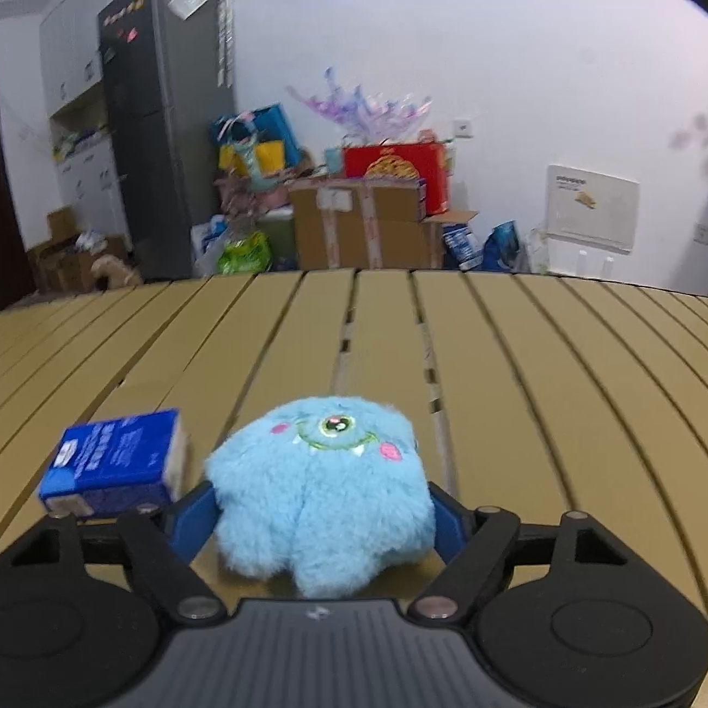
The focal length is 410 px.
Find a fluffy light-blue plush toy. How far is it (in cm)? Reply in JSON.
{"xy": [322, 493], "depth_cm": 12.1}
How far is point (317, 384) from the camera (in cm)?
26.2
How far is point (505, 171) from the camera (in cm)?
147.6
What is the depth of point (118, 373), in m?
0.308
